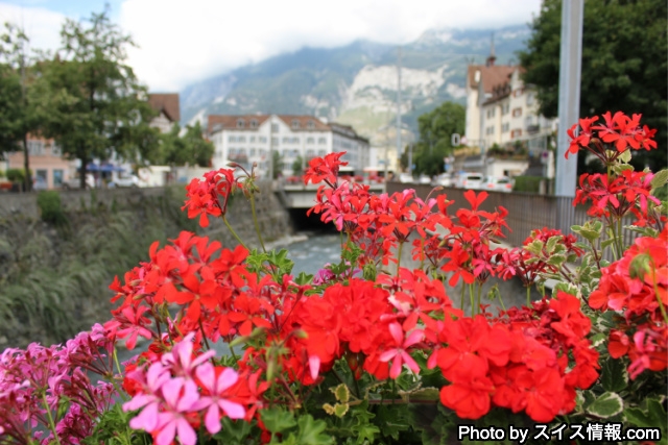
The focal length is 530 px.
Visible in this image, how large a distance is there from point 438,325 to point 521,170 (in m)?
56.8

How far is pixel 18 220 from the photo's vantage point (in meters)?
17.7

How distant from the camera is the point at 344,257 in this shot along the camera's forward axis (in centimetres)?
181

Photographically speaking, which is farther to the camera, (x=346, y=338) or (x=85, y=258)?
(x=85, y=258)

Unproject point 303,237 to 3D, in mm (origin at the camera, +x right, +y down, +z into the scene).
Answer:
(-2089, 991, 36188)

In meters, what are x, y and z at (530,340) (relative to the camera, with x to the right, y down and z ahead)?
(0.41, 0.25, 1.11)

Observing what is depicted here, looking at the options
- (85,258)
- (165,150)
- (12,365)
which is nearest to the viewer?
(12,365)

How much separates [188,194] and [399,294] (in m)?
0.95

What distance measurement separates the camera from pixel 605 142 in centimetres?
194

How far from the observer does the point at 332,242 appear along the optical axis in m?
30.8

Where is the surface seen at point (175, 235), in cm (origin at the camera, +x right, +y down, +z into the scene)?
(-706, 56, 2383)

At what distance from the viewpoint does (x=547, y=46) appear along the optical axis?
26.3 meters

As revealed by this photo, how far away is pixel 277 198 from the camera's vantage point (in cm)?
3922

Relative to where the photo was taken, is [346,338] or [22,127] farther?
[22,127]

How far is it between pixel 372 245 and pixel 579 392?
2.88ft

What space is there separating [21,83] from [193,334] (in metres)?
27.5

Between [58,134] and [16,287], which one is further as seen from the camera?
[58,134]

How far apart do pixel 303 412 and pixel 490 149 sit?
2305 inches

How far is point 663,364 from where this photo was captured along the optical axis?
1063 mm

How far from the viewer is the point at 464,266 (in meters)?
1.56

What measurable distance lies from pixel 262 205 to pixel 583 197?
3391 cm

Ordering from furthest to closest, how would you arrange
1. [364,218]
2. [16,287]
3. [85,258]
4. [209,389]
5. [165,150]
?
[165,150]
[85,258]
[16,287]
[364,218]
[209,389]

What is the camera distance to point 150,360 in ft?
3.99
